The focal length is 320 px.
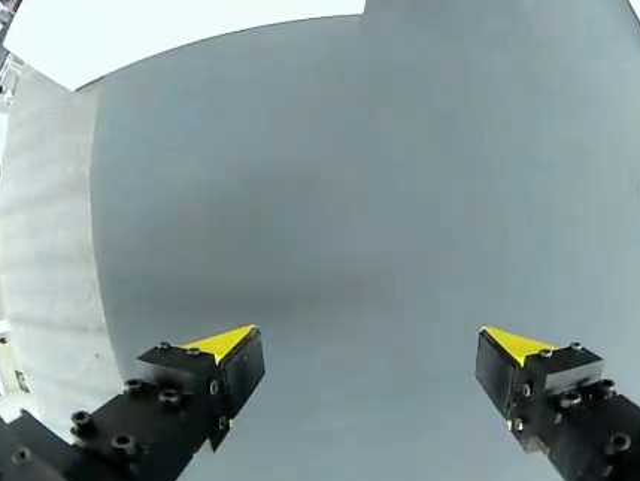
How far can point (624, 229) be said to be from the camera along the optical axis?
0.829ft

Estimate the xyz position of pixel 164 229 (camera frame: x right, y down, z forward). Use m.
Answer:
(-0.151, -0.009, 0.280)

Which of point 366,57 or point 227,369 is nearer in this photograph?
point 227,369

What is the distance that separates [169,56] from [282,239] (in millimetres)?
248

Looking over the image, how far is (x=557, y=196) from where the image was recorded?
0.853 feet

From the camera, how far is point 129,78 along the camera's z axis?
287mm

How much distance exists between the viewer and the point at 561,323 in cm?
25.7

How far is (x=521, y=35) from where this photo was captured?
26.4 cm

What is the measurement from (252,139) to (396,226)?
152 millimetres

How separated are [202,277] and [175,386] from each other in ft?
0.694

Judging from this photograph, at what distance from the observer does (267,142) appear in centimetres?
27.6

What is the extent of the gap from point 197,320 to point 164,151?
0.166 meters

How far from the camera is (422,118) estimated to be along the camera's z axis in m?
0.269

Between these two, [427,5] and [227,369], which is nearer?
[227,369]

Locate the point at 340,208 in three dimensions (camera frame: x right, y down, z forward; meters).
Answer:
(0.018, -0.028, 0.272)

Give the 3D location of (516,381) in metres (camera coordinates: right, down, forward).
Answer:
(0.058, 0.044, 0.075)

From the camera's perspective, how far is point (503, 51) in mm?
266

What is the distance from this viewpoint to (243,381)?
0.347 ft

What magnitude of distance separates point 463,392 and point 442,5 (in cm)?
42.5

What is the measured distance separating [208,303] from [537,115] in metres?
0.389

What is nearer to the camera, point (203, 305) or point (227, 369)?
point (227, 369)
